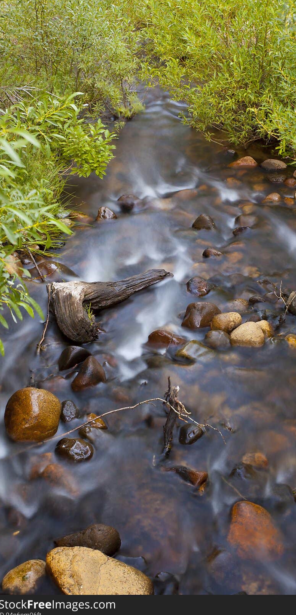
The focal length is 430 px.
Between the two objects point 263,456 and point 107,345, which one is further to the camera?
point 107,345

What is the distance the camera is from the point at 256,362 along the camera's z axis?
4.21 metres

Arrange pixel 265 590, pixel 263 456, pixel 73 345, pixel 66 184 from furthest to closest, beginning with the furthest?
pixel 66 184 → pixel 73 345 → pixel 263 456 → pixel 265 590

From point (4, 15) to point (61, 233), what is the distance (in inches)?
137

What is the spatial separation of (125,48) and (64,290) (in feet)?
16.9

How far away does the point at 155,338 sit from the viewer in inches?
177

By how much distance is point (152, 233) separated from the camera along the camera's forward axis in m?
6.08

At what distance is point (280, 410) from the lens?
3790 millimetres

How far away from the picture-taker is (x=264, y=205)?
253 inches

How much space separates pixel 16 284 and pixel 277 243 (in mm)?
3396

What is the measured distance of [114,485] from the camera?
11.0ft

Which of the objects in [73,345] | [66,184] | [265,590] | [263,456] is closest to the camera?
[265,590]

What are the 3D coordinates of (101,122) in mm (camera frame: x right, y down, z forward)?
(-880, -3540, 8246)

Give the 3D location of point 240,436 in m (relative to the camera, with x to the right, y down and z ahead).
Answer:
(0.77, 1.07, 3.61)

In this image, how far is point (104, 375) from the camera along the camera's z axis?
407 cm

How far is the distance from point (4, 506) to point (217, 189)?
5414 mm

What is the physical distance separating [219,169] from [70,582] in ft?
20.9

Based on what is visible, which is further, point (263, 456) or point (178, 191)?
point (178, 191)

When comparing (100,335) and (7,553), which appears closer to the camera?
(7,553)

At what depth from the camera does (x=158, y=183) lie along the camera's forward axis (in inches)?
280

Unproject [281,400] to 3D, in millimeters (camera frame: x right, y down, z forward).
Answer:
(1191, 825, 3871)

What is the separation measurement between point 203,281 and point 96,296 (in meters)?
1.34

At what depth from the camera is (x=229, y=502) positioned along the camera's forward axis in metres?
3.21
